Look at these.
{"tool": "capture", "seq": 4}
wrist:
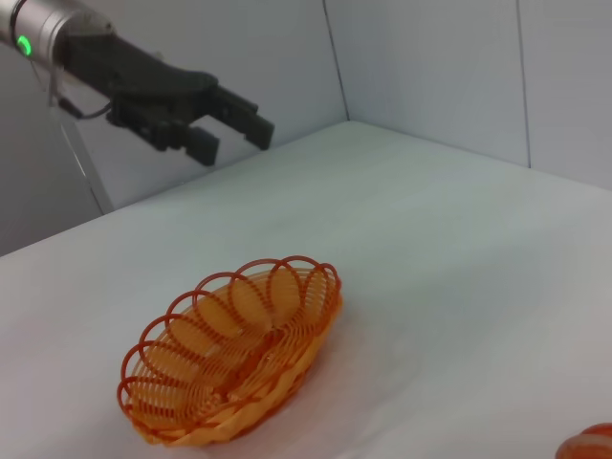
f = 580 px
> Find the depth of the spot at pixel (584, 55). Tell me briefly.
Estimated at 49.8 centimeters.
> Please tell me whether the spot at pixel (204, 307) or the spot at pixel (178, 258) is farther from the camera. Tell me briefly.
The spot at pixel (178, 258) is farther.
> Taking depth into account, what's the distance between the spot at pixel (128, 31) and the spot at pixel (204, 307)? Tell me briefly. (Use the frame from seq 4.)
Approximately 48.5 centimeters.
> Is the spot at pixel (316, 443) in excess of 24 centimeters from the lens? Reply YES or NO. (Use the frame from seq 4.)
YES.
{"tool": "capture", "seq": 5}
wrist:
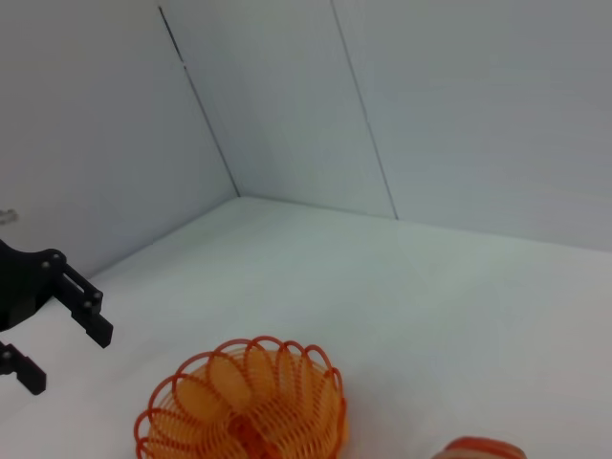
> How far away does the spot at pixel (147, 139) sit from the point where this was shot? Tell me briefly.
I'd estimate 90.2 centimeters.
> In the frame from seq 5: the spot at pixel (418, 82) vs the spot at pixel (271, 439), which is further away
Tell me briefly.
Farther: the spot at pixel (418, 82)
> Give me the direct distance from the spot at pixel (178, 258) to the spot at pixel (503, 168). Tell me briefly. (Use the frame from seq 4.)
My estimate is 37.0 centimeters.
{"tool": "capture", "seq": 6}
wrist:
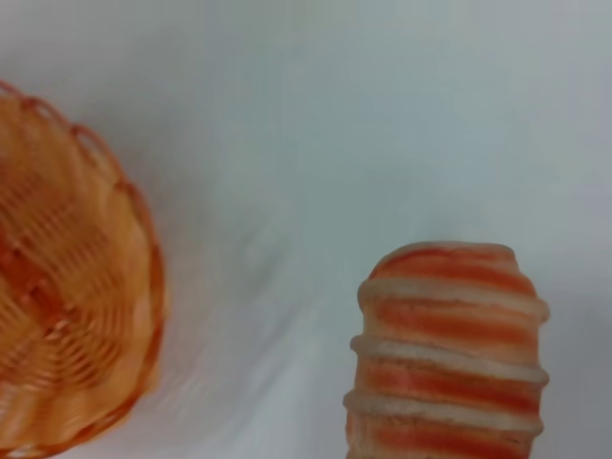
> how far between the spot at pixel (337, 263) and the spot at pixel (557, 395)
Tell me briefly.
Roughly 11.1 centimeters.
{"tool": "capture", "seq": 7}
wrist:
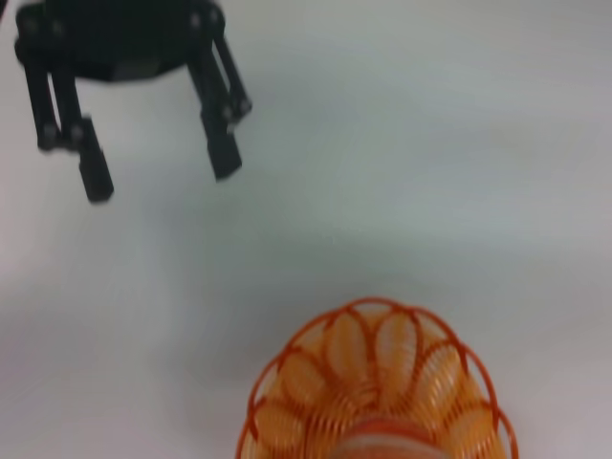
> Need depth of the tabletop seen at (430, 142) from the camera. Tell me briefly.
I'd estimate 43.8 centimeters.
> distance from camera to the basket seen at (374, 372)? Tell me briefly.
That's 32.2 centimeters.
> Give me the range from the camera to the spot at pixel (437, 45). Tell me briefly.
49.7 centimeters.
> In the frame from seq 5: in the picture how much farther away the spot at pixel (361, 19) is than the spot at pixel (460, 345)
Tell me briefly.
12.2 centimeters.
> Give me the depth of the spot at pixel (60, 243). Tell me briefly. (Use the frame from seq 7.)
About 37.5 centimeters.
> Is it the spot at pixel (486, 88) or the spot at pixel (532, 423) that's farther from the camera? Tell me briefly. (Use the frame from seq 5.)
The spot at pixel (486, 88) is further away.
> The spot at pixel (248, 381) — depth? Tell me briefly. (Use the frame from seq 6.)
About 26.2 centimeters.
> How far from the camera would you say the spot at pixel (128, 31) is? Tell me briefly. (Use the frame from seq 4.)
I'd say 77.5 centimeters.
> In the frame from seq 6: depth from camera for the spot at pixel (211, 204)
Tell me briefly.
About 28.9 centimeters from the camera.
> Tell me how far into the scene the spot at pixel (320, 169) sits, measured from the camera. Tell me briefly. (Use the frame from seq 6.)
Roughly 28.9 centimeters.
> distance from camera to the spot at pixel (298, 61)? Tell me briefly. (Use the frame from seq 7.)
Close to 47.8 centimeters.
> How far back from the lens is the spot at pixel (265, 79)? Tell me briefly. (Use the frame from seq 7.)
I'd estimate 46.5 centimeters.
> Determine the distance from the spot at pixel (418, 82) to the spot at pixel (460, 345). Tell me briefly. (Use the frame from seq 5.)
My estimate is 25.1 centimeters.
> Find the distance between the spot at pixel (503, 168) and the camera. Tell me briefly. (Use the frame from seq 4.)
Its depth is about 63.7 centimeters.
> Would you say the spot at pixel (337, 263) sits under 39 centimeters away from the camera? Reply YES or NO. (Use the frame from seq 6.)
YES.
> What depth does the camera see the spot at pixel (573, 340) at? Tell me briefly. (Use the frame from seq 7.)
Roughly 35.8 centimeters.
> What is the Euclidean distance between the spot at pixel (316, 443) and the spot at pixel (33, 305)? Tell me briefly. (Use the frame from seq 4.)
Somewhere around 40.6 centimeters.
